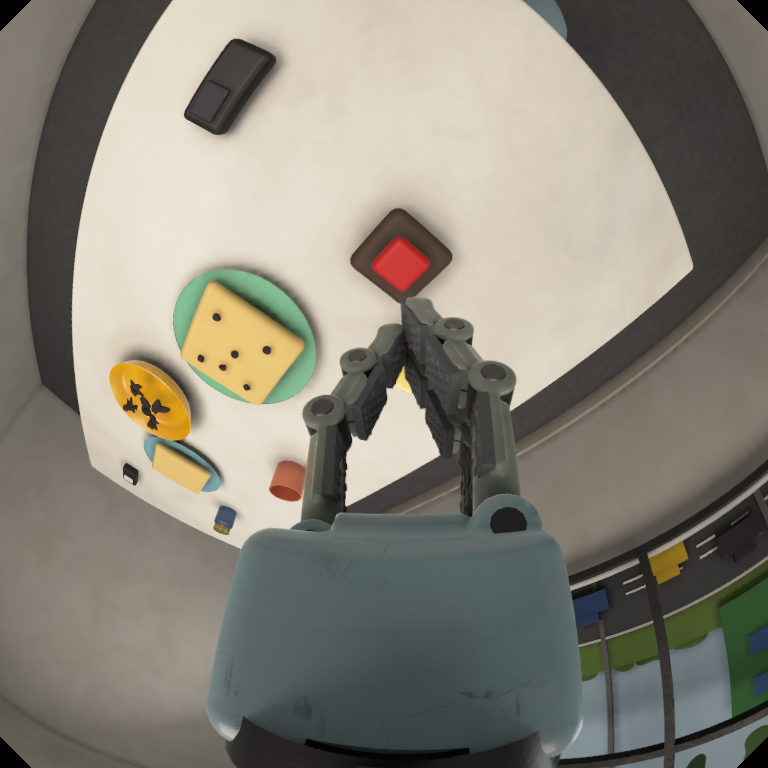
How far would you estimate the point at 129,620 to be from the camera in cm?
145.2

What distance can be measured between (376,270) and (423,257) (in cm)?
6.3

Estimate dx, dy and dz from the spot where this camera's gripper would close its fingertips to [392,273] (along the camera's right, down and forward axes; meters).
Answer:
(0.001, -0.126, 0.245)

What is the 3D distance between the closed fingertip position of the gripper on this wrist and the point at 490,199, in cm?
35.6

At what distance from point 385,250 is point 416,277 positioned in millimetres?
54

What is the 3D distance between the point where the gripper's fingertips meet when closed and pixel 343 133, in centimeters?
36.5

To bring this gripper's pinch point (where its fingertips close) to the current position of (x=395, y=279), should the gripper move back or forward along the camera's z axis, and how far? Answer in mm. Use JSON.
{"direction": "forward", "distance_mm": 250}

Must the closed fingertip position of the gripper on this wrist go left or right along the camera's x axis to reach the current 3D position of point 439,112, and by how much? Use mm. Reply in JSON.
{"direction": "right", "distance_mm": 61}

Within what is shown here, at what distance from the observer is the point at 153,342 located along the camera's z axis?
0.560m

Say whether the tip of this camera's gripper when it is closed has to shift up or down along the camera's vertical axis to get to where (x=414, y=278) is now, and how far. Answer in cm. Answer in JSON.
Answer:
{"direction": "up", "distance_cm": 12.1}

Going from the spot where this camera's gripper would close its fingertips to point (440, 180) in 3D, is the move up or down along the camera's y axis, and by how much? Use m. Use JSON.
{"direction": "up", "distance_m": 0.258}

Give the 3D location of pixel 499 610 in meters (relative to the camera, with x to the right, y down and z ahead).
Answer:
(0.019, 0.037, 0.040)

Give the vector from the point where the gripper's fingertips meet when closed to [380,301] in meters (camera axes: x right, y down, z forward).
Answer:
(-0.016, -0.114, 0.343)

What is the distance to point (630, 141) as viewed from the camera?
26.2cm

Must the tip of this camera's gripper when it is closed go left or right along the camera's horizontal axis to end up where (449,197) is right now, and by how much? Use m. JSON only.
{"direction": "right", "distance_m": 0.080}

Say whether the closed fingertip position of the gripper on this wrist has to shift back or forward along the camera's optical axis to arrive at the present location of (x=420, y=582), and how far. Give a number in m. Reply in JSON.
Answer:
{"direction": "back", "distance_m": 0.099}

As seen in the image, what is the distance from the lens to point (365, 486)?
33.57 inches

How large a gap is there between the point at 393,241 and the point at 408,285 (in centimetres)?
6.3

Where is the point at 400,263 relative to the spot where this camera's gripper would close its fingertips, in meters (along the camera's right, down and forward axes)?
(0.011, -0.137, 0.235)

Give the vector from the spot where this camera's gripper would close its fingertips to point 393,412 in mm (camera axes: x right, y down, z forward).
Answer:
(10, 76, 505)
